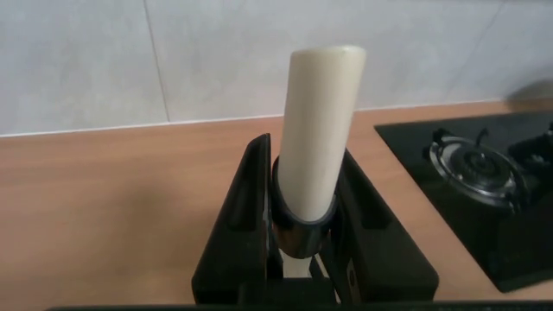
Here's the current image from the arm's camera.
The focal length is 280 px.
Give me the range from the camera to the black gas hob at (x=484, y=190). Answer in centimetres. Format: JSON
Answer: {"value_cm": 62.6}
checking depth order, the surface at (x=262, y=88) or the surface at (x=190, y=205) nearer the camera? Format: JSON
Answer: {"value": "surface at (x=190, y=205)"}
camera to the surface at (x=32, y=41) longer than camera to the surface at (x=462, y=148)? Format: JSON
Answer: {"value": false}
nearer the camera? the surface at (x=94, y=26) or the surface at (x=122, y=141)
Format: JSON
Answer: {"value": "surface at (x=94, y=26)"}
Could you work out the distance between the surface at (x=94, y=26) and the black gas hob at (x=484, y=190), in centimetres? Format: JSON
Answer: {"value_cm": 84.7}
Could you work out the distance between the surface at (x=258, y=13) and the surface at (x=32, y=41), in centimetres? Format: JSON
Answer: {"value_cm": 39.2}
